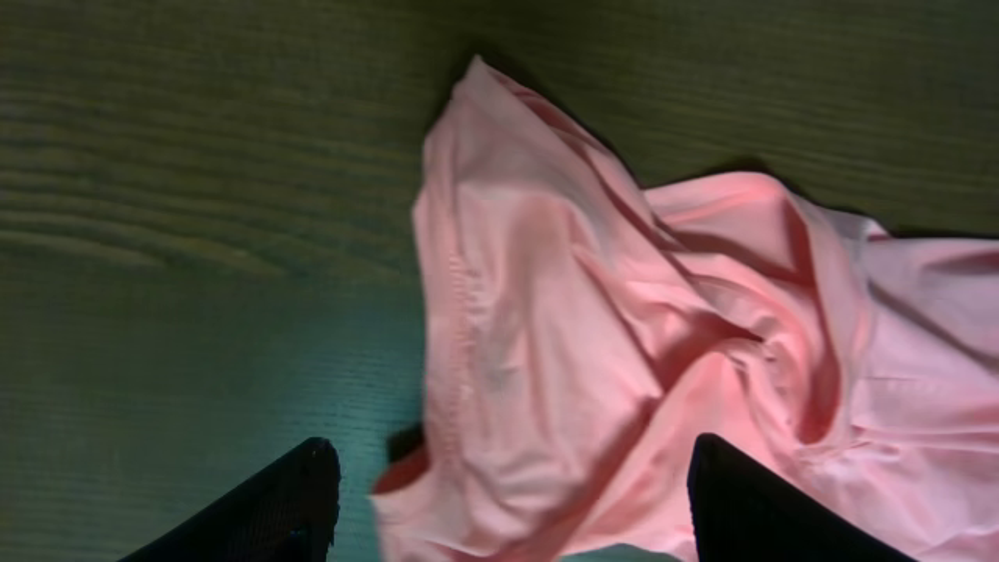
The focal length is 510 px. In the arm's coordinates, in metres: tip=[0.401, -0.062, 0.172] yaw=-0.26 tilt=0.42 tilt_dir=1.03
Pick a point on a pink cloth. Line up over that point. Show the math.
Pink cloth: pixel (661, 314)
Going straight down, the gripper lands at: (459, 327)
Offset right in the image ≈ 0.105 m
Offset up in the image ≈ 0.009 m
Image right, in the arm's axes = (cos(yaw), sin(yaw)) = (cos(-0.26), sin(-0.26)) = (0.966, -0.257)
Image up, in the arm's axes = (-sin(yaw), cos(yaw)) = (0.257, 0.966)
Move = offset right × image right + offset up × image up = 0.105 × (0.966, -0.257) + 0.009 × (0.257, 0.966) = (0.104, -0.018) m
Goal = tip + move = (0.401, -0.062) + (0.104, -0.018) = (0.505, -0.080) m
Length of the move = √(0.104² + (-0.018)²) = 0.106 m
Already lined up (within 0.02 m)? 0.106 ≥ 0.02, so no
